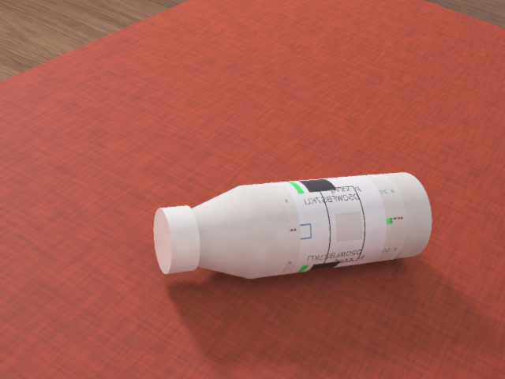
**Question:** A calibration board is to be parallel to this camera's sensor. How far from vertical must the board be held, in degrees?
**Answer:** 35°

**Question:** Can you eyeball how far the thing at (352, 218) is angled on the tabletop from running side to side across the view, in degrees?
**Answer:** 21°

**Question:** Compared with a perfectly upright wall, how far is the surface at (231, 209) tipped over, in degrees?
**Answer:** 68°

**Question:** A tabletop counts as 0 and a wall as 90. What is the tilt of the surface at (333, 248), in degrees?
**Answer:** 81°

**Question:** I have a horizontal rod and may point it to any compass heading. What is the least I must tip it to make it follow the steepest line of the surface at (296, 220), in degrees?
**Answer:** 41°

